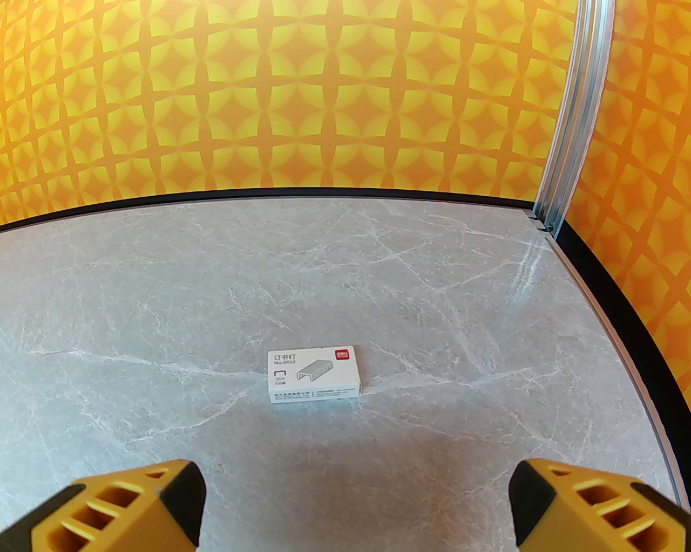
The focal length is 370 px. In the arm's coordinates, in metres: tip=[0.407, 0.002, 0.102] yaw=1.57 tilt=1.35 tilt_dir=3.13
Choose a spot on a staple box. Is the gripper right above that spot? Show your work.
Staple box: pixel (314, 374)
Going straight down, the gripper lands at: (339, 538)
Error right in the image ≈ -0.017 m
Error up in the image ≈ 0.096 m
Image right, in the arm's axes = (cos(yaw), sin(yaw)) = (cos(1.57), sin(1.57)) = (0.001, 1.000)
Image up, in the arm's axes = (-sin(yaw), cos(yaw)) = (-1.000, 0.001)
Move = error right * image right + error up * image up = -0.017 * (0.001, 1.000) + 0.096 * (-1.000, 0.001) = (-0.096, -0.017) m
Goal = tip + move = (0.407, 0.002) + (-0.096, -0.017) = (0.311, -0.015) m
Length of the move = sqrt((-0.096)^2 + (-0.017)^2) = 0.097 m
Lined up (within 0.02 m)? 0.097 >= 0.02, so no
